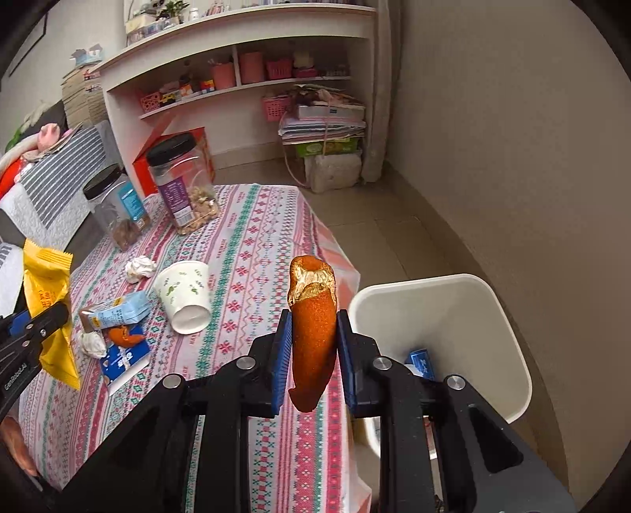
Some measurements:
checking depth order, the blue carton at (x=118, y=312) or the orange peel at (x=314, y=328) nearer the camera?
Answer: the orange peel
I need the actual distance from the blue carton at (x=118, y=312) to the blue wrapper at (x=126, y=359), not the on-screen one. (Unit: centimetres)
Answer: around 6.4 centimetres
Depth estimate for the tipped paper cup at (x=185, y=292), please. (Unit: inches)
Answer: around 10.0 inches
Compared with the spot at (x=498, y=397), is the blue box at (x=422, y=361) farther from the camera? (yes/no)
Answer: yes
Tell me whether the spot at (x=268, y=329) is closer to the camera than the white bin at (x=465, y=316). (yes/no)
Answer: yes
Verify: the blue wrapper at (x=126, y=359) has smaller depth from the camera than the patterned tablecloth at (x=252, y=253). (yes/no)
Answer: yes
